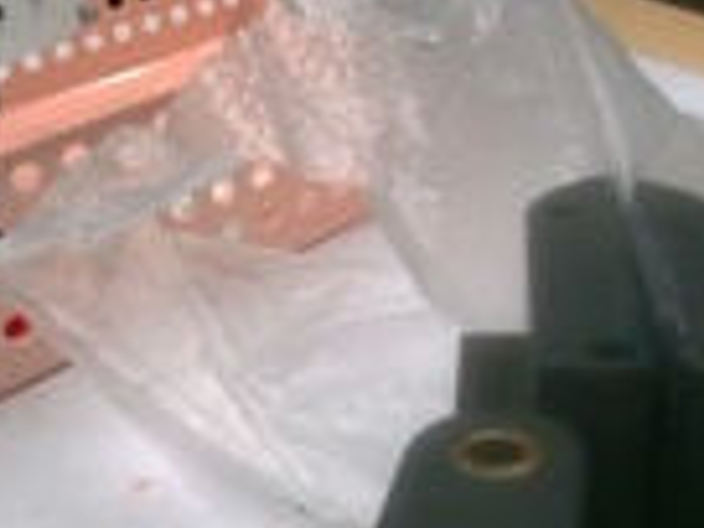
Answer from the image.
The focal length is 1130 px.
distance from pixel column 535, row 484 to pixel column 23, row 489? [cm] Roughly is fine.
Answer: Taking depth into account, pixel column 535, row 484 and pixel column 23, row 489 are 28cm apart.
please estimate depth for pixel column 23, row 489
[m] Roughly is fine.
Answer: The z-distance from the camera to pixel column 23, row 489 is 0.33m.
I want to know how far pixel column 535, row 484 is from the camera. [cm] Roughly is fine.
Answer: From where the picture was taken, pixel column 535, row 484 is about 7cm away.
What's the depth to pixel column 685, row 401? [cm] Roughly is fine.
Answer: In camera coordinates, pixel column 685, row 401 has a depth of 8cm.
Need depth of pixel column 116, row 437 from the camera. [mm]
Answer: The z-distance from the camera to pixel column 116, row 437 is 339mm.
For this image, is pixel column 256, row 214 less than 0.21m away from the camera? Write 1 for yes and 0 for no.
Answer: 0
